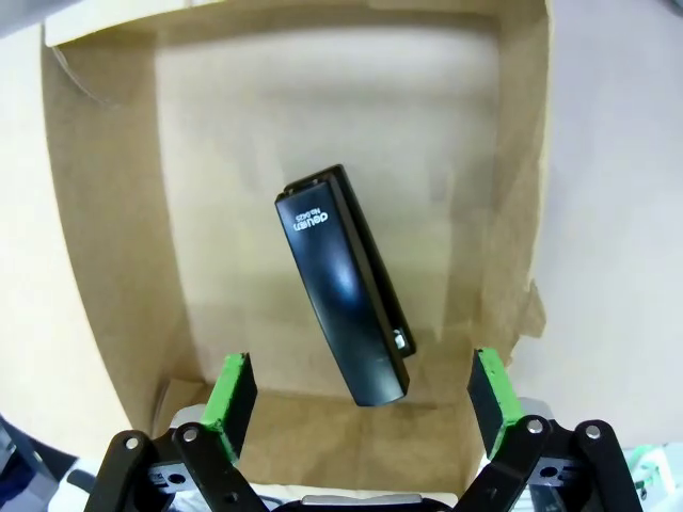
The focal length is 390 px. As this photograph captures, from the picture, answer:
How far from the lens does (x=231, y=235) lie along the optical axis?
0.220 m

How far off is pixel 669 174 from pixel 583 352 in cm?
12.8

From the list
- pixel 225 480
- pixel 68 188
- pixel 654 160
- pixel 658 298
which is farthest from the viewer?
pixel 658 298

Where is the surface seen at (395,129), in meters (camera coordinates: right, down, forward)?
(0.027, -0.067, 0.185)

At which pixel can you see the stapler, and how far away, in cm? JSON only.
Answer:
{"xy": [344, 280], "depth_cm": 17.5}

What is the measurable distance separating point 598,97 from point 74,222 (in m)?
0.262

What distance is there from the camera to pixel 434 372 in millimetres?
239

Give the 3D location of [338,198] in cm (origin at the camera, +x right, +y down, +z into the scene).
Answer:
(-0.1, -2.9, 17.2)

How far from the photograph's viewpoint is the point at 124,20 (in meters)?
0.099

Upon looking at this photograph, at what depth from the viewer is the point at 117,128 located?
0.164 m

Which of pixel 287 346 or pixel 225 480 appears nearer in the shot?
pixel 225 480

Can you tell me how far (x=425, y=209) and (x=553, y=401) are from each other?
6.74 inches

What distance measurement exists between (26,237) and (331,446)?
7.82 inches

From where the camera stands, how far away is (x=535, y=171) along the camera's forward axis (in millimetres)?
118

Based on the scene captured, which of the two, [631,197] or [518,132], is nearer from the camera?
[518,132]

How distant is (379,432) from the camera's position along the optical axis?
22.3 cm

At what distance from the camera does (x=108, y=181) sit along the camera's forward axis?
164 millimetres

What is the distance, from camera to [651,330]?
8.11 inches
